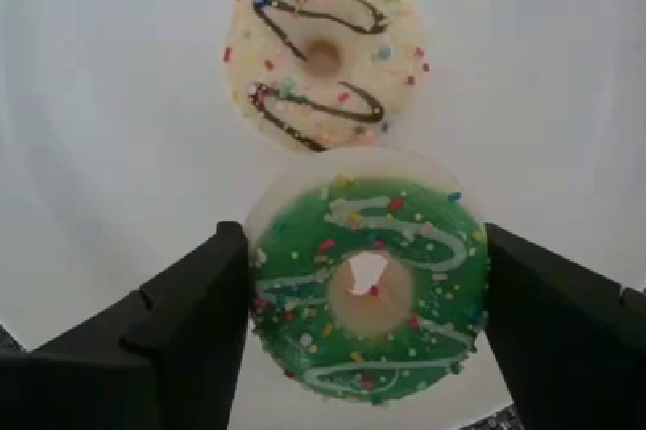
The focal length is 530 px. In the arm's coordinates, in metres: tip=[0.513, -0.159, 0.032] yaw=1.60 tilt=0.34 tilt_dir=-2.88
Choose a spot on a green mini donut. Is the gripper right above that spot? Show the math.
Green mini donut: pixel (371, 343)
Spot straight below the gripper: (364, 243)
Error right in the image ≈ 0.002 m
Error up in the image ≈ -0.015 m
Image right, in the arm's axes = (cos(yaw), sin(yaw)) = (cos(1.60), sin(1.60)) = (-0.029, 1.000)
Image up, in the arm's axes = (-sin(yaw), cos(yaw)) = (-1.000, -0.029)
Move = error right × image right + error up × image up = 0.002 × (-0.029, 1.000) + (-0.015) × (-1.000, -0.029) = (0.015, 0.002) m
New position = tip + move = (0.513, -0.159) + (0.015, 0.002) = (0.528, -0.157) m
Distance to move = √(0.015² + 0.002²) = 0.015 m
Lined up (within 0.02 m)? 0.015 < 0.02, so yes
